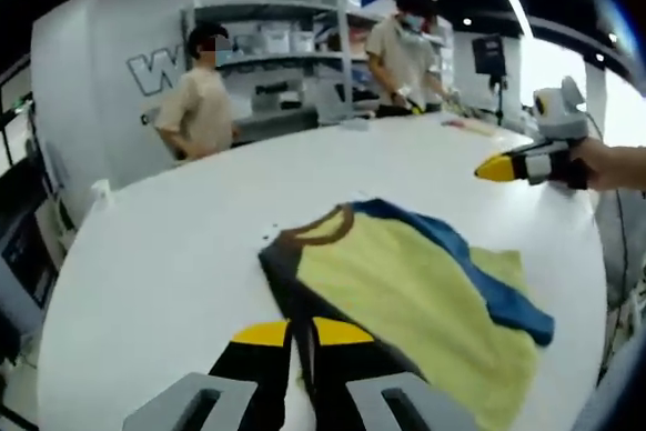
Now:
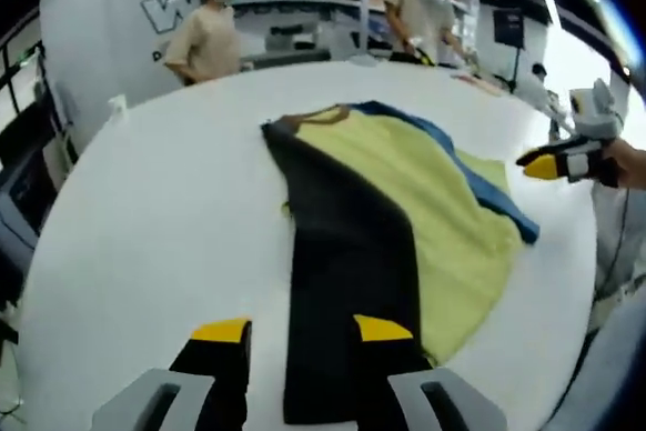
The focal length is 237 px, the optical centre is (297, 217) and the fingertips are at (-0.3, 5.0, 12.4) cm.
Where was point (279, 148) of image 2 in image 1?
[281, 291]
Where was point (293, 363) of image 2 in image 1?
out of view
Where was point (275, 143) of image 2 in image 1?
[277, 284]
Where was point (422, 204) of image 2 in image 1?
[440, 349]
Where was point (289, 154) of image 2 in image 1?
[293, 301]
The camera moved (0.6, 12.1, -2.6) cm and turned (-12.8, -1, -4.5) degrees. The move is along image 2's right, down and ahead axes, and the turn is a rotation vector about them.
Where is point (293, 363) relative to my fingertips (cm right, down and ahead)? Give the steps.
Match in image 1: out of view, so can't triangulate
Estimated depth ≈ 14.0 cm
Right of the camera ≈ -0.3 cm
Down from the camera ≈ 10.1 cm
From the fingertips = (right, down, depth) - fingertips = (-0.3, 10.1, 14.0) - (-0.3, 5.0, 12.4) = (0.0, 5.1, 1.6) cm
Between the fingers? no
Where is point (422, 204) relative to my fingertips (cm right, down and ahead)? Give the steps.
Match in image 1: (440, 349)
Lens distortion: too large to triangulate
Estimated depth ≈ 24.1 cm
Right of the camera ≈ 14.1 cm
Down from the camera ≈ -1.4 cm
From the fingertips = (right, down, depth) - fingertips = (14.1, -1.4, 24.1) - (-0.3, 5.0, 12.4) = (14.4, -6.4, 11.7) cm
Between the fingers? no
